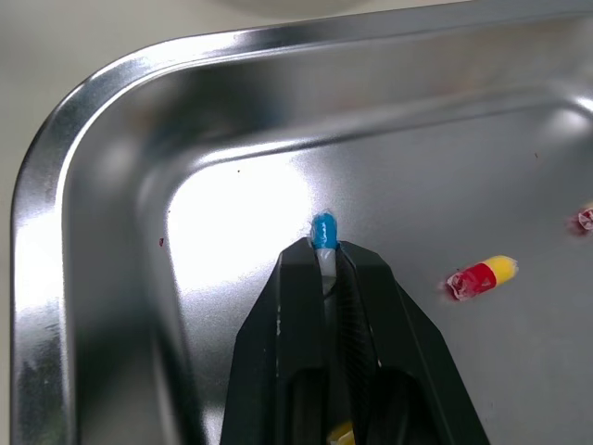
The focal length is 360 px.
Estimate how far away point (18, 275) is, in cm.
7.6
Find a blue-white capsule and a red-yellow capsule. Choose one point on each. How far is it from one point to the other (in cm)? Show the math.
Blue-white capsule: pixel (322, 229), depth ~ 10.3 cm
Red-yellow capsule: pixel (483, 275), depth ~ 10.6 cm
Offset across the image ~ 5.0 cm
Depth offset = 10.6 - 10.3 = 0.3 cm
Straight-line distance = sqrt(offset across the image**2 + depth offset**2) = sqrt(5.0**2 + 0.3**2) = 5.0 cm
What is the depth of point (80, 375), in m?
0.073
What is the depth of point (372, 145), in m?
0.130
